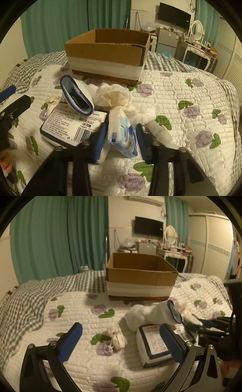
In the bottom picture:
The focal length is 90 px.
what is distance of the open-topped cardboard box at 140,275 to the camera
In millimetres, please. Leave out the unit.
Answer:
233
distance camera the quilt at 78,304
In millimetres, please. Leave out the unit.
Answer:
268
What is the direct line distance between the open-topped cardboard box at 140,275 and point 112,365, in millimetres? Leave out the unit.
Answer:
219
